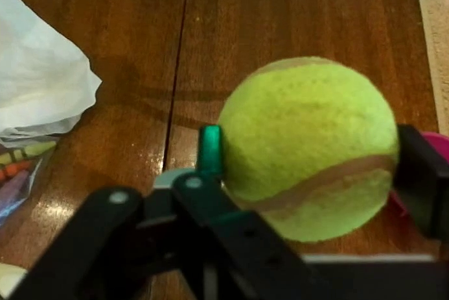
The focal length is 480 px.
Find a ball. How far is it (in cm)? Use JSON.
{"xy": [309, 139], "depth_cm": 13.6}
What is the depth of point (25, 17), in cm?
35.3
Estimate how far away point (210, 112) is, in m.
0.338
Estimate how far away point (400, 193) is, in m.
0.155
